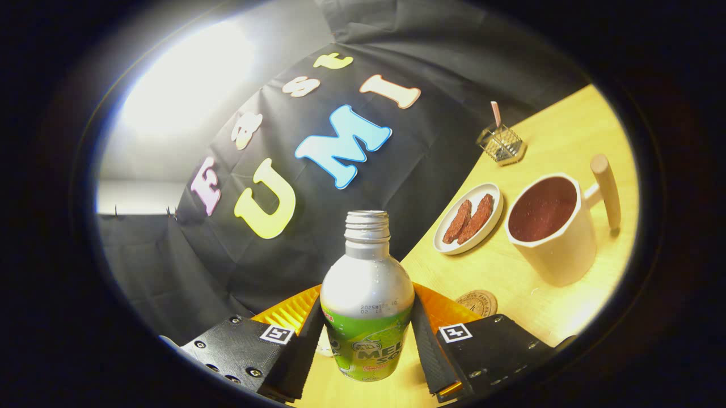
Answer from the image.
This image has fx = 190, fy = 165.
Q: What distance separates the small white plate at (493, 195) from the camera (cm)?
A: 33 centimeters
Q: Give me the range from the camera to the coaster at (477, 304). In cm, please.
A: 17 centimeters
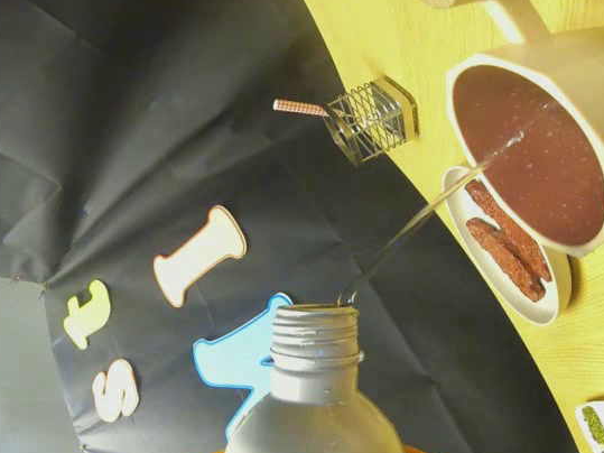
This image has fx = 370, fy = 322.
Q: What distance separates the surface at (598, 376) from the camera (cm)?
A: 25 centimeters
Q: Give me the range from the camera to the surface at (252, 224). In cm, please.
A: 83 centimeters
